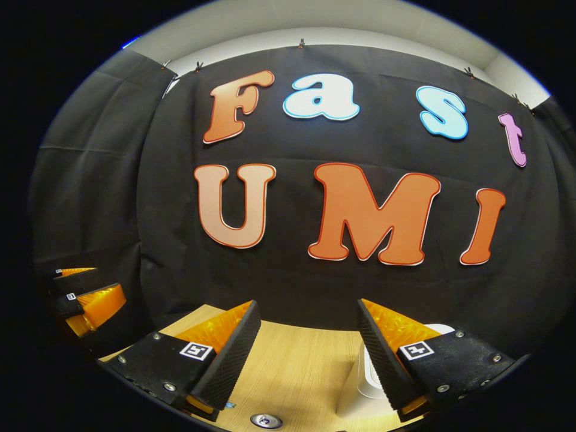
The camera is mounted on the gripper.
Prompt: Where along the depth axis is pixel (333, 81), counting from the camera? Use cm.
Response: approx. 45.5 centimeters

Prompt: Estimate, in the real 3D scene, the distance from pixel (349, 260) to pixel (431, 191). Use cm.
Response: approx. 34.1 centimeters

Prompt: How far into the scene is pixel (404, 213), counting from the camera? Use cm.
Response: approx. 46.6 centimeters

